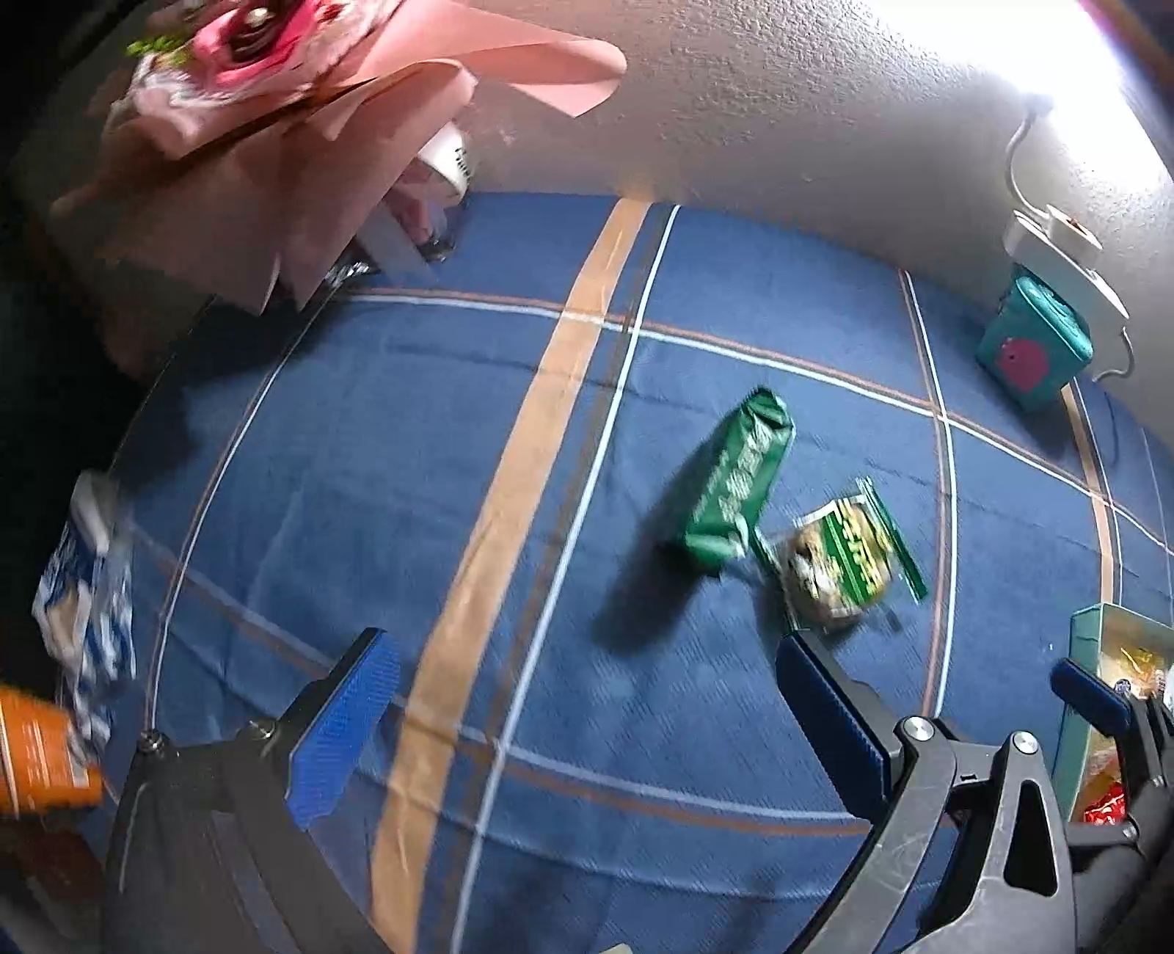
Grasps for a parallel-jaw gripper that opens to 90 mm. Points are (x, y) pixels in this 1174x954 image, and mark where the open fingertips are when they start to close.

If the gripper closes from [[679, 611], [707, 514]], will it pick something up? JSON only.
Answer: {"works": false, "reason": "finger_hits_object"}

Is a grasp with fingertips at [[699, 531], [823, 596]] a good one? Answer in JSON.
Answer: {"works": false, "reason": "finger_hits_object"}

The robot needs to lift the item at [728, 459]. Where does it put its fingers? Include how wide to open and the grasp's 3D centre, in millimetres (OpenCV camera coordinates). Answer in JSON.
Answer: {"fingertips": [[673, 471], [777, 522]], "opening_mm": 50, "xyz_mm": [60, -3, 185]}

